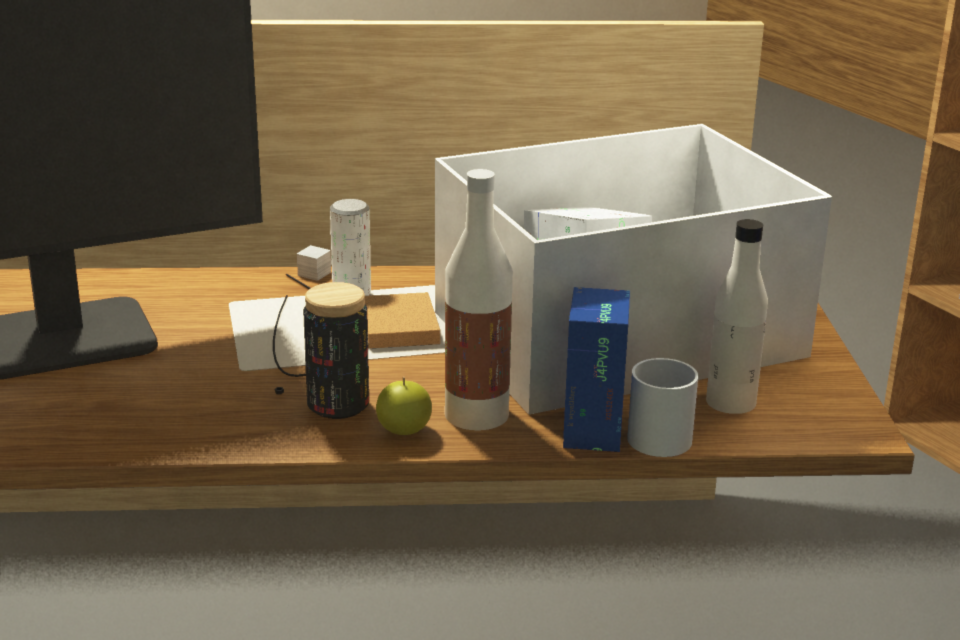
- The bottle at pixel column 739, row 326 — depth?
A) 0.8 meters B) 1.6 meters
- B) 1.6 meters
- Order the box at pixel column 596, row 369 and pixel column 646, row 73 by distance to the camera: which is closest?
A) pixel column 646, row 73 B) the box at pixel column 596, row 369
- B) the box at pixel column 596, row 369
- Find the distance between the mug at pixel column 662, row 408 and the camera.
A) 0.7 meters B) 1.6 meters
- B) 1.6 meters
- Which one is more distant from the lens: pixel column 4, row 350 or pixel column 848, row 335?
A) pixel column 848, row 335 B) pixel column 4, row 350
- A) pixel column 848, row 335
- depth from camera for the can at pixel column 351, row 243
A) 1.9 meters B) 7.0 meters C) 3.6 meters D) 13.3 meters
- A) 1.9 meters
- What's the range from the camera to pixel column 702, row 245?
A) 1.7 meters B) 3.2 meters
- A) 1.7 meters
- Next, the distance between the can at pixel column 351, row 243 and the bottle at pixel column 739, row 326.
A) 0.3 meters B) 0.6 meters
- B) 0.6 meters
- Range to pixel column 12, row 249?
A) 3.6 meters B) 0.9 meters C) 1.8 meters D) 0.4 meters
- C) 1.8 meters
